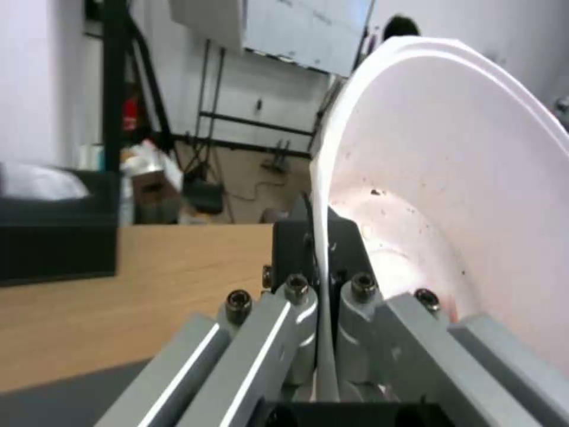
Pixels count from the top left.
Relative to the camera, point [430, 250] sits at a depth of 22.3 cm.
Of point [266, 194] and point [448, 22], the more remote from the camera is point [448, 22].
Between point [400, 71] and point [424, 179], the one that comes first in depth is point [400, 71].
